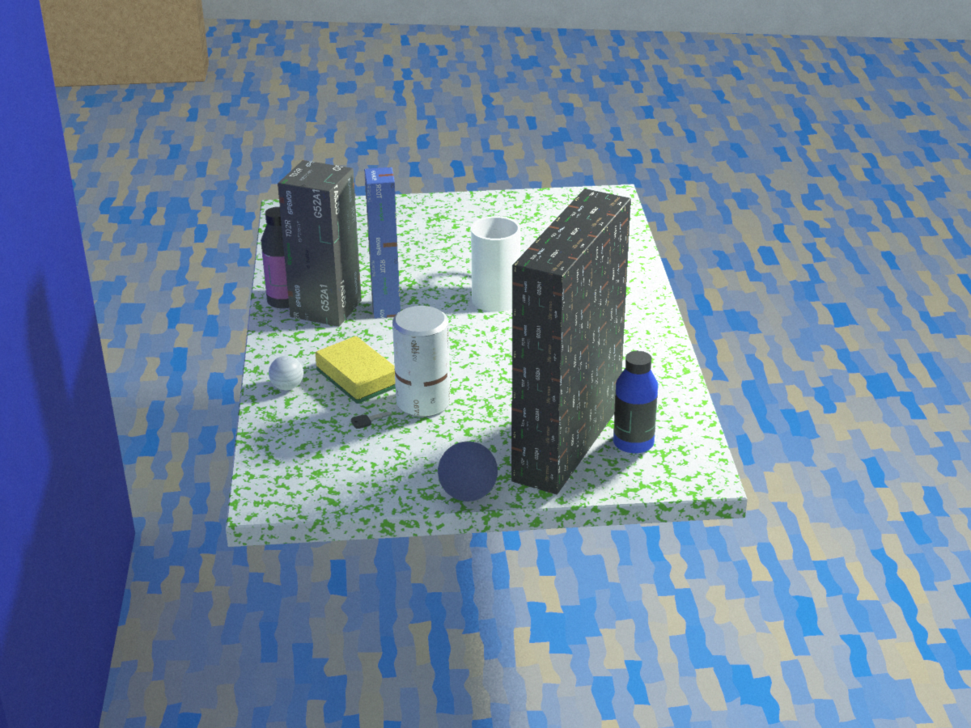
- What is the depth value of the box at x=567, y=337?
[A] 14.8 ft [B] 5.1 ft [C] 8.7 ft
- B
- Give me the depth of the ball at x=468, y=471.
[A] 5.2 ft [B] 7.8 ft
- A
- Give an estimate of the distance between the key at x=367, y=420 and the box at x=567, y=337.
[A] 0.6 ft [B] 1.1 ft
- B
